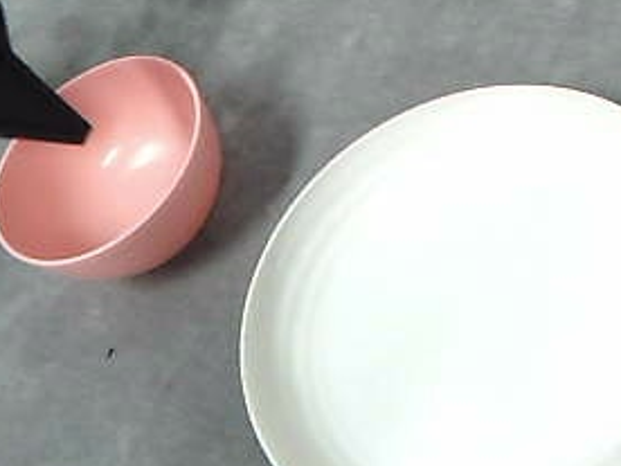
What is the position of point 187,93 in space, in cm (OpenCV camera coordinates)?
(-6.0, -6.8, 49.6)

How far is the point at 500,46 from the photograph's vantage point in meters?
0.491

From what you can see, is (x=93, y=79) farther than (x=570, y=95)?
Yes

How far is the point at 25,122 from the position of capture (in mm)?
502

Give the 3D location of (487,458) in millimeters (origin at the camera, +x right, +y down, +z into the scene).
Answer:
(66, 85, 381)

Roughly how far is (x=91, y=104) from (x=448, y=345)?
0.793 feet

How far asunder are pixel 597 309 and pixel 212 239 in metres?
0.201

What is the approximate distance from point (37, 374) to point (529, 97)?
0.278 metres

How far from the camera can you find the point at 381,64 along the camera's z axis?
20.46 inches

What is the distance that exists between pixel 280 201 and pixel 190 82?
0.239ft

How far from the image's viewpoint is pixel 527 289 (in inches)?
16.13

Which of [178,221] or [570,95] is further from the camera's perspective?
[178,221]

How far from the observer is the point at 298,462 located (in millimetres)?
402

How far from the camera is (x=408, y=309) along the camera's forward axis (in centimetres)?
43.0

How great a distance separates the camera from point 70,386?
50.2cm

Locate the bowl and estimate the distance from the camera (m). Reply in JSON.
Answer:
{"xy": [120, 172], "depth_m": 0.547}

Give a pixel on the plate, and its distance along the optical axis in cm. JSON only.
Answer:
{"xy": [491, 318], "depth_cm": 41.1}

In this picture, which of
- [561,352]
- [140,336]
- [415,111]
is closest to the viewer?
[561,352]

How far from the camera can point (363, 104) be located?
1.678 feet
